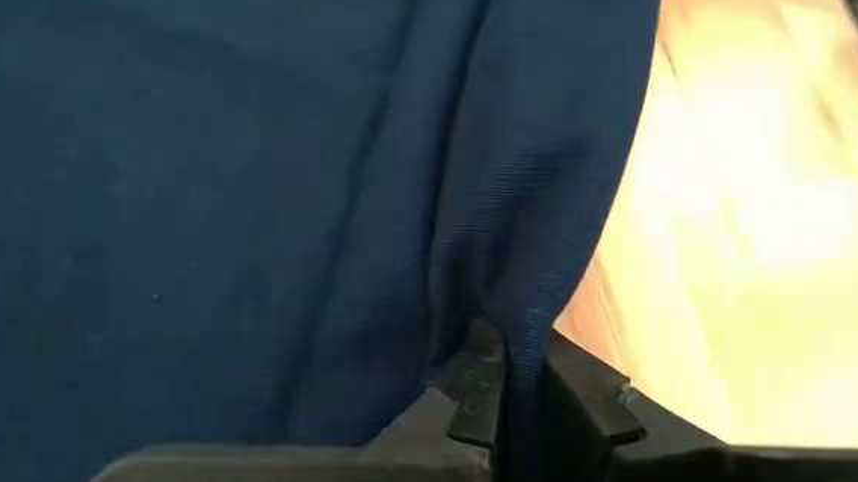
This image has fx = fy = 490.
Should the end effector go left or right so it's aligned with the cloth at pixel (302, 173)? left
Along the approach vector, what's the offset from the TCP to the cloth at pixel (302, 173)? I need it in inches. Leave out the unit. 1.2
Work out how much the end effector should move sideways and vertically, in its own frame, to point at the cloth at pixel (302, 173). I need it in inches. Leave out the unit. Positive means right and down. [-2.1, -1.4]
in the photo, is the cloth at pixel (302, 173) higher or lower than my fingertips higher
